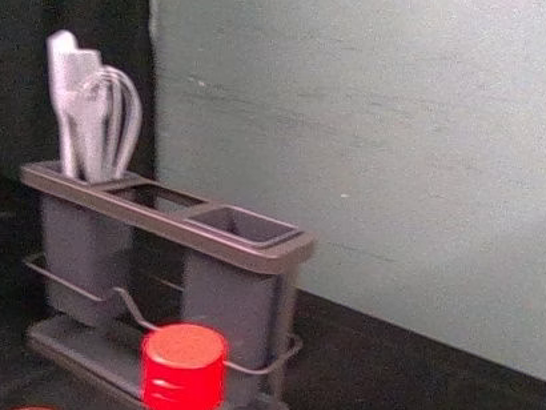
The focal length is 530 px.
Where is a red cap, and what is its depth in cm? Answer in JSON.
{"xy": [184, 356], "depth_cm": 17.6}
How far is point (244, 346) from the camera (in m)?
0.34
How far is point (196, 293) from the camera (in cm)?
34.8
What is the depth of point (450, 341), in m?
0.87
